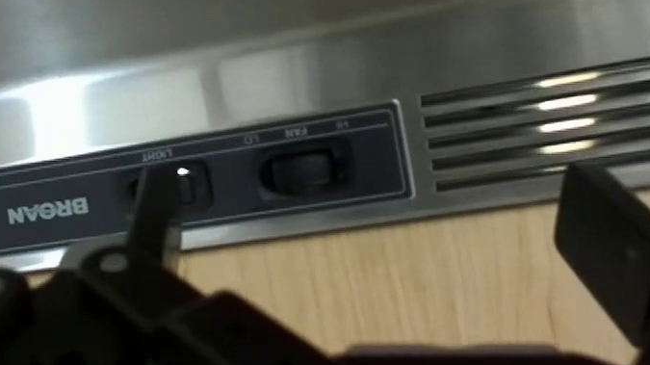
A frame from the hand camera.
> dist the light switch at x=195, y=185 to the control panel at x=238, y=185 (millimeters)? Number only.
14
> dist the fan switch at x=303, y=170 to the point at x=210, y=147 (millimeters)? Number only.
32
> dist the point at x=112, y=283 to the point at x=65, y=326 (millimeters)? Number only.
11
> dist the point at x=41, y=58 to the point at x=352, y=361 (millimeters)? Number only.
159
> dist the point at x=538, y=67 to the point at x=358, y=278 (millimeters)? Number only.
84
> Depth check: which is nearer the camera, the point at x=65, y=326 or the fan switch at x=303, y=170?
point at x=65, y=326
